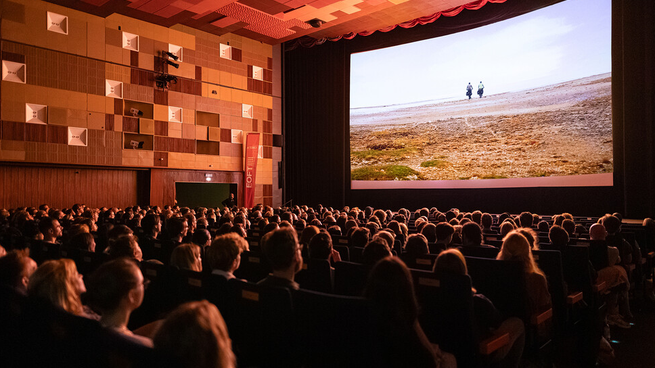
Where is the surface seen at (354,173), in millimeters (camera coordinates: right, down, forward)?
(1130, -434, 17353)

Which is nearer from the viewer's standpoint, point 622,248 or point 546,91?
point 622,248

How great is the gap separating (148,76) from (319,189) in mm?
7934

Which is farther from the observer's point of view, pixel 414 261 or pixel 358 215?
pixel 358 215

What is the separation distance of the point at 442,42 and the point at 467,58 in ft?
4.03

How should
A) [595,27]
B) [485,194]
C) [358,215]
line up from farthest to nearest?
[485,194], [595,27], [358,215]

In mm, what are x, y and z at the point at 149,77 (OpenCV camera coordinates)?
(-6208, -3710, 14586)

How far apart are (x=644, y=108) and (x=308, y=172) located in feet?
38.8

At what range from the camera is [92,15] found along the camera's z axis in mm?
13409

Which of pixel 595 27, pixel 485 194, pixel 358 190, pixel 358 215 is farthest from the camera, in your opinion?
pixel 358 190

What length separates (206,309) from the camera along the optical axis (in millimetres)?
1170

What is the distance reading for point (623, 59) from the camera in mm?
10980

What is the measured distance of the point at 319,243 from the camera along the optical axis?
11.3 ft

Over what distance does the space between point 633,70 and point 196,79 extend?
44.9 feet

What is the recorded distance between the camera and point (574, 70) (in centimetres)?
1194

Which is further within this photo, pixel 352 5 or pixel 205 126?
pixel 205 126

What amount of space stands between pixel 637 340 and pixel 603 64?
10.1 metres

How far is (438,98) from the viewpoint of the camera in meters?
14.9

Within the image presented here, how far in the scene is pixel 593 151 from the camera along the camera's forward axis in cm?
1190

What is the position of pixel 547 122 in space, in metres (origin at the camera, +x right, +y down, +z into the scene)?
(6.66, -1.88, 12.78)

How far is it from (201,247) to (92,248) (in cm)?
100

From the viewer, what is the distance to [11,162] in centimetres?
1204

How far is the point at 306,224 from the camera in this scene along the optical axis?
7.41 m
